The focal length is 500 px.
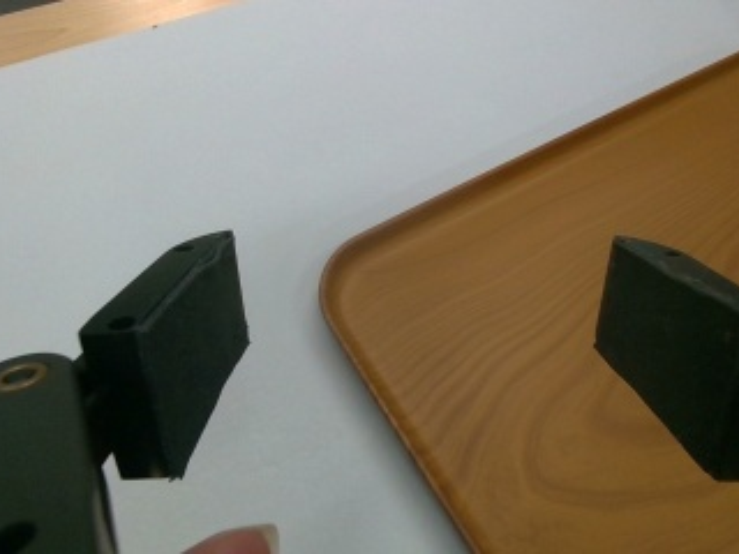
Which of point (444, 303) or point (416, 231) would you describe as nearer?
point (444, 303)

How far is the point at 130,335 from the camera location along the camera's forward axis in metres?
0.071

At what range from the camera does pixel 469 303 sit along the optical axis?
0.755 feet

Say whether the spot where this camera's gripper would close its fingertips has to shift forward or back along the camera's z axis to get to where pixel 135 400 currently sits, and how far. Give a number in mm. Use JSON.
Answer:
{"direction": "back", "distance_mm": 33}

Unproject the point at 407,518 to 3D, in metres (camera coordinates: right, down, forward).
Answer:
(0.014, 0.089, 0.184)

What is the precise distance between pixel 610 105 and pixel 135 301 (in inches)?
12.46

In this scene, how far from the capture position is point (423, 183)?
27.1cm

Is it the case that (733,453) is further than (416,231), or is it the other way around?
(416,231)

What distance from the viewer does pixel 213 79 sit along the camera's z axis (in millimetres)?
315

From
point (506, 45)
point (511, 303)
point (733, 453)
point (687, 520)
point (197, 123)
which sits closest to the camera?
point (733, 453)

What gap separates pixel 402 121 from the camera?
298mm

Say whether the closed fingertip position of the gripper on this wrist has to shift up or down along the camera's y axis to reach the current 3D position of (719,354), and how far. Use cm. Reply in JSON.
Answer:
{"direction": "down", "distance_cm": 1.7}

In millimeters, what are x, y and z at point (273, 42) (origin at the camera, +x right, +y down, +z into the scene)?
(-64, -157, 336)

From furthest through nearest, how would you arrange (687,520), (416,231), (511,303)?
1. (416,231)
2. (511,303)
3. (687,520)

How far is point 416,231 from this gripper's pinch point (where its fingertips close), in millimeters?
145

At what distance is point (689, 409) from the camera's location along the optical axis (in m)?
0.082

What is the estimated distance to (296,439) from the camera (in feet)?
0.652

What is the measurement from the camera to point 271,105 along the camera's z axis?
11.93 inches

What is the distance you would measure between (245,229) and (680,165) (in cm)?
24.3

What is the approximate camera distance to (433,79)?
1.043ft

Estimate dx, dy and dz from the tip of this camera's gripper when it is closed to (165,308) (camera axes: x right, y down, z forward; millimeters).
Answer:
(-40, 9, -30)

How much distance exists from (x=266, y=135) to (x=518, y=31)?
19.7 centimetres

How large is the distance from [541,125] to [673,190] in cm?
8.2

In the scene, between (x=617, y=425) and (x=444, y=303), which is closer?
(x=617, y=425)

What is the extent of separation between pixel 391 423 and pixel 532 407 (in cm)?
6.0

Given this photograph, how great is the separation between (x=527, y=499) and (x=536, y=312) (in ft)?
0.266

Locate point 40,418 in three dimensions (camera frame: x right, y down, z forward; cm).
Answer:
(-4.0, 1.7, 6.2)
